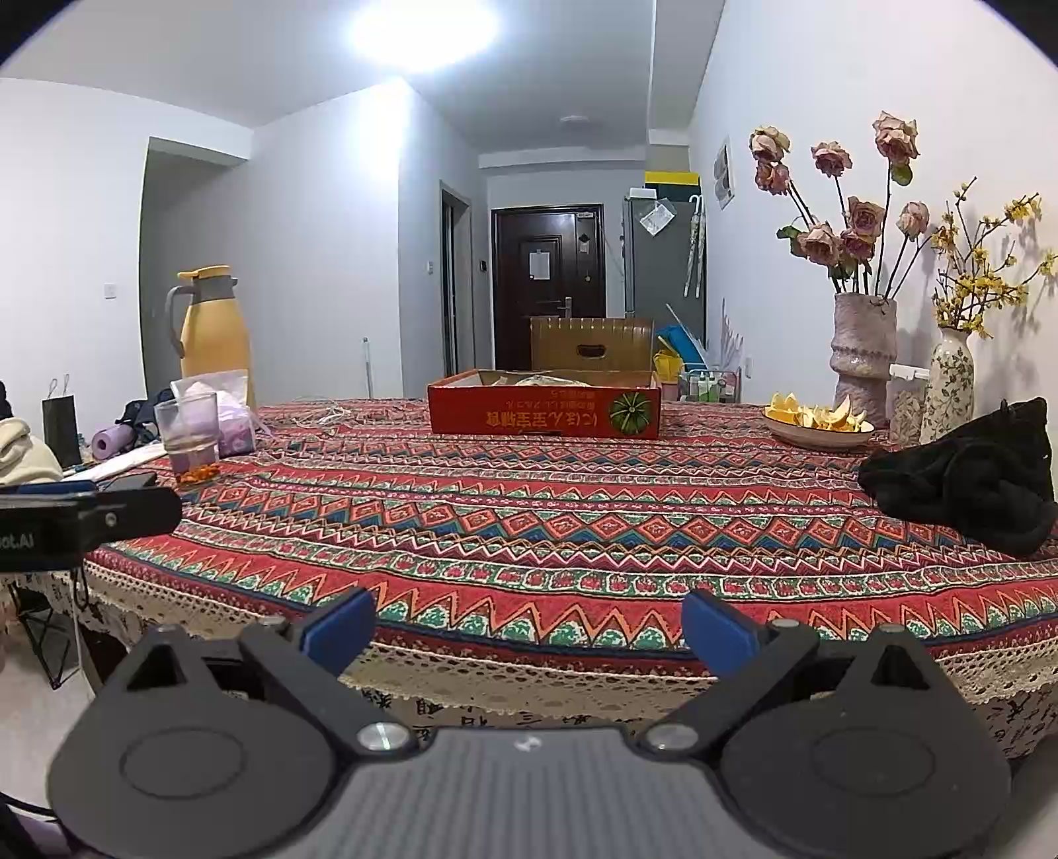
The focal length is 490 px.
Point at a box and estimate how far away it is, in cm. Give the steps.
Position in the image: (544, 410)
Endpoints: (427, 400), (661, 406)
Apparent span = √((661 - 427)² + (406 - 400)²) = 234 px
Actual span ≈ 31.9 cm
Depth = focal length × actual span / apparent span = 490 × 31.9 / 234 = 66.8 cm
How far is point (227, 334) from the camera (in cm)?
68.5
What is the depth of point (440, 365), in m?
3.73
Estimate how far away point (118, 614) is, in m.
0.30
